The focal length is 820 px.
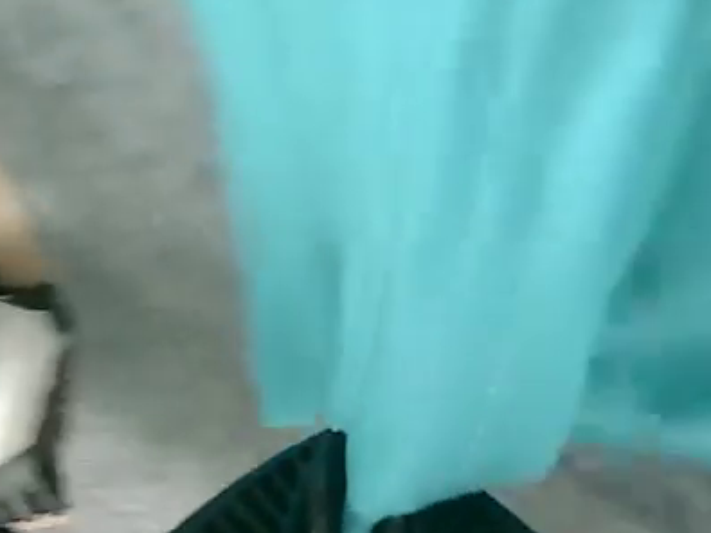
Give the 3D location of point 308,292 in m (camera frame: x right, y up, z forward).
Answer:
(-0.009, -0.005, 0.157)

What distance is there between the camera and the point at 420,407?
13.0cm

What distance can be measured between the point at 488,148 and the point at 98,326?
0.381ft

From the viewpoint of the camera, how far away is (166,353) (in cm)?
19.2

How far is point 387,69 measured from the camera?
0.128m

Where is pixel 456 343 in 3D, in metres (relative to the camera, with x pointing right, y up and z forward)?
(0.016, -0.012, 0.131)

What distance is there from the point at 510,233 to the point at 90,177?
99 mm

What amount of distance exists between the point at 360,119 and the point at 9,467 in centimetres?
16.7

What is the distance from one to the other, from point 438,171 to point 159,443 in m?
0.116

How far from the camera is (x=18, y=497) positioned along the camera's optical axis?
24.6 centimetres

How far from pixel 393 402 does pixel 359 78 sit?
0.171ft

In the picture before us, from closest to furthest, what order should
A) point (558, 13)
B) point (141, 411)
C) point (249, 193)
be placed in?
point (558, 13) → point (249, 193) → point (141, 411)

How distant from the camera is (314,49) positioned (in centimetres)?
13.7

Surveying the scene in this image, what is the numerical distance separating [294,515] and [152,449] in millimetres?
108

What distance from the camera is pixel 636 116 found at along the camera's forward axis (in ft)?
0.394

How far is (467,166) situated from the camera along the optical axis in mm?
126

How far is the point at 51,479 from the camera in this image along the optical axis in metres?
0.235

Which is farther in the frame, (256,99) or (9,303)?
(9,303)

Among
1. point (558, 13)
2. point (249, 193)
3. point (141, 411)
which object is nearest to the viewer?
point (558, 13)

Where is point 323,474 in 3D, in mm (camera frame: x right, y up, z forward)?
(-5, -31, 119)

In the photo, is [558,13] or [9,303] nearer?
[558,13]

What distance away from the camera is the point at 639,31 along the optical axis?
11.6 centimetres
